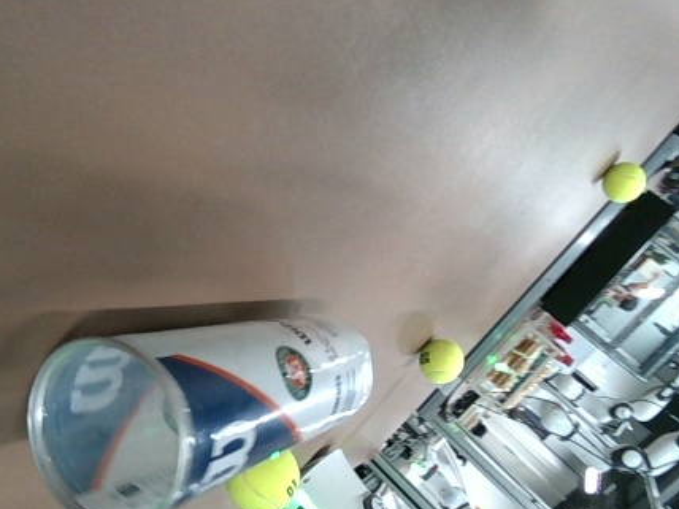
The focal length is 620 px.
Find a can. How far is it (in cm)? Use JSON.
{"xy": [143, 420], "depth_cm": 24.9}
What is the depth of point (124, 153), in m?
0.191
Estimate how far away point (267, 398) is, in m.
0.286
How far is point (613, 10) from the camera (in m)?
0.448
